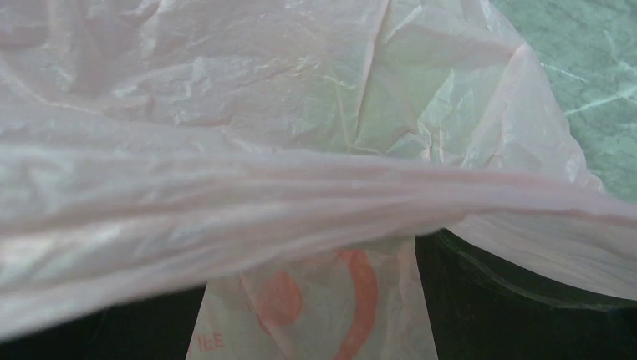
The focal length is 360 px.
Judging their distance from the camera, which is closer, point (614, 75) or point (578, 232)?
point (578, 232)

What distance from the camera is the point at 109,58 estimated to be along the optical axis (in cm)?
21.6

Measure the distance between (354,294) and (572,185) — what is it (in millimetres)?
122

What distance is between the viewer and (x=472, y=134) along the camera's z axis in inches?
7.45

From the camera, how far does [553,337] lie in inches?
2.24

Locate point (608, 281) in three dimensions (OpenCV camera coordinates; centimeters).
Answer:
(13.7, 4.8, 16.7)

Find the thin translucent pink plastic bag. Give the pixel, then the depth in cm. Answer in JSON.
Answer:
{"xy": [216, 105], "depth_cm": 20.8}

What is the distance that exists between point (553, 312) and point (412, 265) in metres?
0.12

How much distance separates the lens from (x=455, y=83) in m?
0.20

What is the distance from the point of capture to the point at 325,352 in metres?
0.17

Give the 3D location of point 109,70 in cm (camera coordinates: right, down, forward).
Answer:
(-12.3, -6.4, 21.5)

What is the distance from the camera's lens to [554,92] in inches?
7.81

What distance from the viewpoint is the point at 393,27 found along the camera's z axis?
0.689 ft

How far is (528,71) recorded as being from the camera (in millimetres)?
199

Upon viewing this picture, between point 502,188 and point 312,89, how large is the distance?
113 mm

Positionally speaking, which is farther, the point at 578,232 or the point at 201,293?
the point at 578,232

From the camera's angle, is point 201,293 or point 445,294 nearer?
point 445,294

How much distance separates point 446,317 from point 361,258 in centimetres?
6.8
